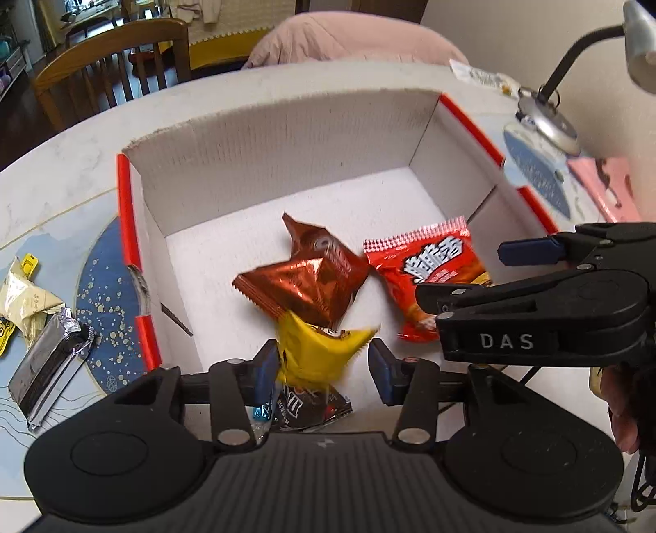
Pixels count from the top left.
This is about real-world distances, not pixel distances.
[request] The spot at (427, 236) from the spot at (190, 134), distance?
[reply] around 19.7 centimetres
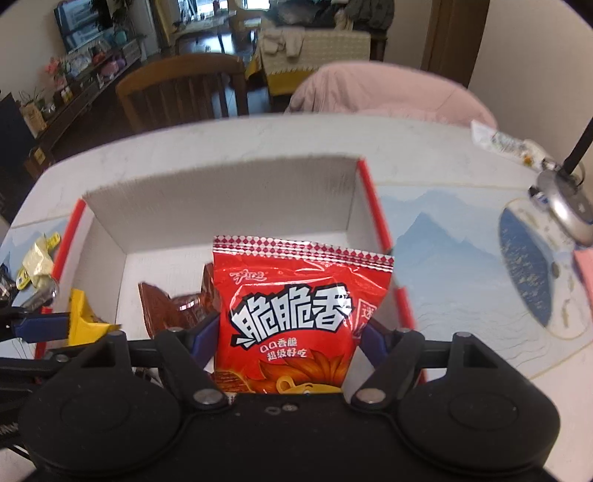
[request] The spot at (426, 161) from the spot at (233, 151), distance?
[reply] around 30.2 centimetres
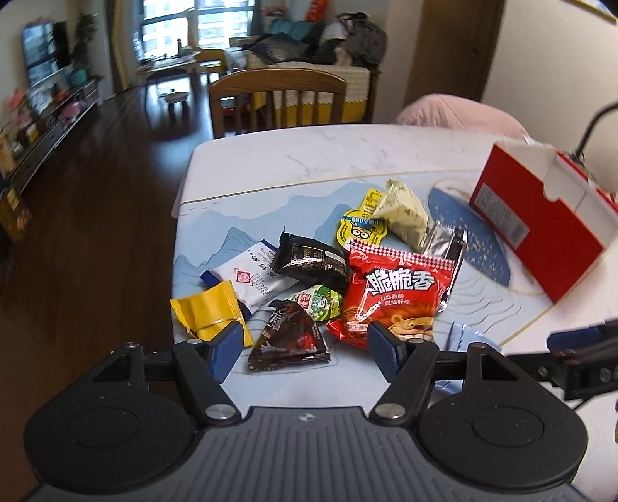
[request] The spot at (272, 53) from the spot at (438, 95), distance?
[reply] around 183.4 centimetres
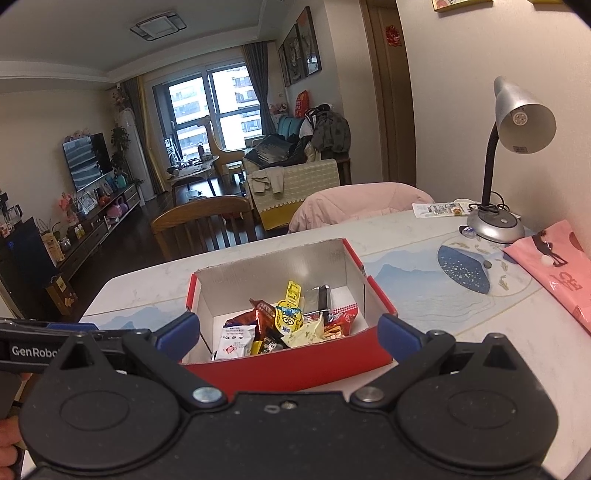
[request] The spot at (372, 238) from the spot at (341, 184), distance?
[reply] around 157.8 centimetres
